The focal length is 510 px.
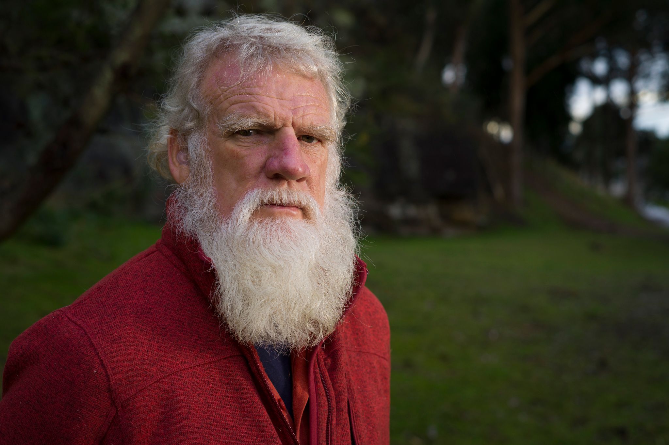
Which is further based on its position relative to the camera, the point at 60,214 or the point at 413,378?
the point at 60,214

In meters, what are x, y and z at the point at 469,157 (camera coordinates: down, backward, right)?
(-2.07, -16.25, 4.28)

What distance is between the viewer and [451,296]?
8.41 meters

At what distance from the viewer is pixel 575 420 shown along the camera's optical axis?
458cm

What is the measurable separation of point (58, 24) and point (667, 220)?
31.3 meters

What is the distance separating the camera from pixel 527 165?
82.9ft

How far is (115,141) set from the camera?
9.28 m

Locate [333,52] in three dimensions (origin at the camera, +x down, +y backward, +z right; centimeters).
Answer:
(-64, -192, -1)

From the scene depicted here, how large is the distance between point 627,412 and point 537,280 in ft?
17.0

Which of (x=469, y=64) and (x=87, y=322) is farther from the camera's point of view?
(x=469, y=64)

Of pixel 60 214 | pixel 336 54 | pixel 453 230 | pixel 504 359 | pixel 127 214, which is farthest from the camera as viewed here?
pixel 453 230

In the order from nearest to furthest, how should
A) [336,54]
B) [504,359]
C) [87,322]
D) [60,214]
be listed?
1. [87,322]
2. [336,54]
3. [504,359]
4. [60,214]

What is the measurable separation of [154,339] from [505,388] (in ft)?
15.3

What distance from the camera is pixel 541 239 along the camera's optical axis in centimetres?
1532

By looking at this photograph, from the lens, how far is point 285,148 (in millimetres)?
1581

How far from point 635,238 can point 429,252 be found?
7.70m

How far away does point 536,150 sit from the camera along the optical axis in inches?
1139

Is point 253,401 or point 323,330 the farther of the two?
point 323,330

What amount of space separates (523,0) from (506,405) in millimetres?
17132

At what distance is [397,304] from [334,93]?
6.40m

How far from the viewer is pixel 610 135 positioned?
3194 cm

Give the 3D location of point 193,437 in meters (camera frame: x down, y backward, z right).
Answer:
(0.54, -1.30, -0.36)

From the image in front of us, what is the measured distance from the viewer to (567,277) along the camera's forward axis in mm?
10062
